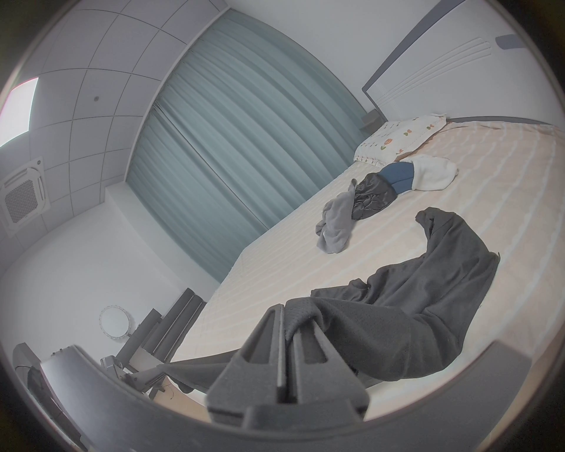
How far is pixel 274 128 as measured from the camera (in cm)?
142.1

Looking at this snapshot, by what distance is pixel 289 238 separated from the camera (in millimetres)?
945

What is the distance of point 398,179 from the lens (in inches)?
16.62

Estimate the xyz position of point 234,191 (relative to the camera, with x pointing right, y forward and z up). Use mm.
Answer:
(-584, 1802, 431)

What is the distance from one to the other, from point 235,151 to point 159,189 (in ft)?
5.020

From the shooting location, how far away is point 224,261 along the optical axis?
2374 mm

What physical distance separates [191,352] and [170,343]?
1715mm

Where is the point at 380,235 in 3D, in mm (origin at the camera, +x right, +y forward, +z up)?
(285, 392, -27)

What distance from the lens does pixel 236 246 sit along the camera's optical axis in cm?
217.6

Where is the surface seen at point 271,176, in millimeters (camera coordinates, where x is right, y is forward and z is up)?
(-114, 1653, 551)

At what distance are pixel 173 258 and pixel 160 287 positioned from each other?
579mm

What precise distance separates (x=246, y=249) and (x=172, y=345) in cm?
182.6

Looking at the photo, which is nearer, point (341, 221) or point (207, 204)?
point (341, 221)

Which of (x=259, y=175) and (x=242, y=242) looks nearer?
(x=259, y=175)

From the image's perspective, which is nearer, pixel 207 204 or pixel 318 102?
pixel 318 102

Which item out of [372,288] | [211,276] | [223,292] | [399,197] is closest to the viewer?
[372,288]

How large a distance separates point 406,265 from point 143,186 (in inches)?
130.32

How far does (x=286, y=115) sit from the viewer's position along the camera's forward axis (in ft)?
4.424

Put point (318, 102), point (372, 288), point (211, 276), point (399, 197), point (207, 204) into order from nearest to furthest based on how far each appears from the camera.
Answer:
point (372, 288)
point (399, 197)
point (318, 102)
point (207, 204)
point (211, 276)

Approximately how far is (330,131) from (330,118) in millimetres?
146

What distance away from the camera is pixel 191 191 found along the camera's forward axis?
6.272 ft

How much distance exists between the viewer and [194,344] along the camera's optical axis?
2.129 feet

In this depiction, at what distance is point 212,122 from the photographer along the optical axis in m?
1.473
